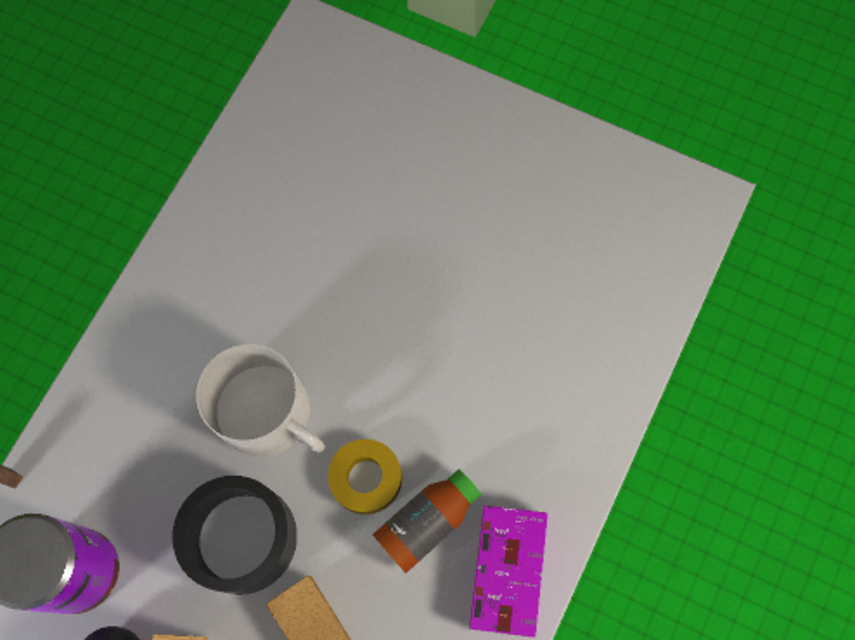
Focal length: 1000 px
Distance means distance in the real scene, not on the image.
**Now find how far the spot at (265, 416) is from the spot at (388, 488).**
about 13.5 centimeters

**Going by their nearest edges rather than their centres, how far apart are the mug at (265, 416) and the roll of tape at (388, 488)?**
about 1.2 centimeters

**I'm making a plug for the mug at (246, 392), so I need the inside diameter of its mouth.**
about 8.3 centimeters

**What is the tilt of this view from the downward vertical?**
about 19°

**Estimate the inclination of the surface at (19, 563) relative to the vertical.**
about 90°

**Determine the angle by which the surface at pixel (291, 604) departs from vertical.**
about 90°

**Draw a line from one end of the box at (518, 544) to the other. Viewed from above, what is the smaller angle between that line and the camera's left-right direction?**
about 82°

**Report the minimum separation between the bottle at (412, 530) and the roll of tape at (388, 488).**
about 1.3 centimeters

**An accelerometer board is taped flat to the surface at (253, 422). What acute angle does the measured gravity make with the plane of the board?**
about 90°

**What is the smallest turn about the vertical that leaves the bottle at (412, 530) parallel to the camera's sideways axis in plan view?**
about 41°

